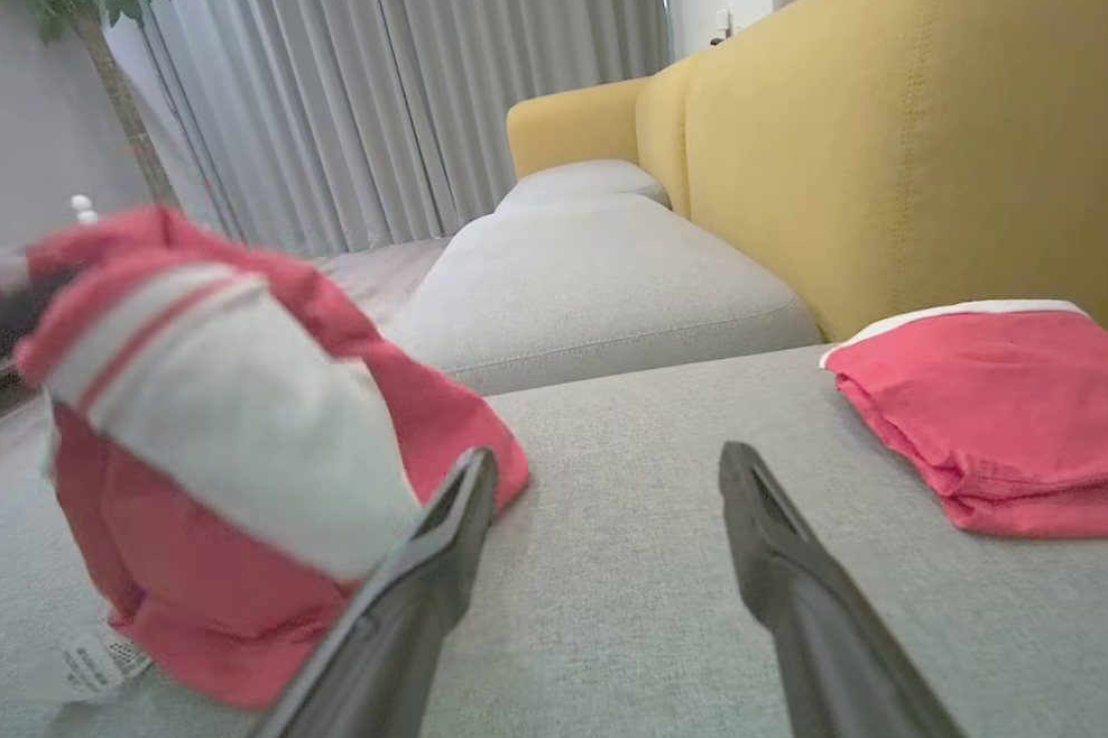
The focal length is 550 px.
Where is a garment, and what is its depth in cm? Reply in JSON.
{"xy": [264, 439], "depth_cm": 17.1}
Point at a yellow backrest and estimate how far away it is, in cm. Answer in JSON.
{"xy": [941, 117], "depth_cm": 48.3}
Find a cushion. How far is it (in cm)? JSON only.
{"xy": [582, 287], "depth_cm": 72.2}
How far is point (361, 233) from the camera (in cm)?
353.2
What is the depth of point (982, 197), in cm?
50.7
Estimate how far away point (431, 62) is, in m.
3.133
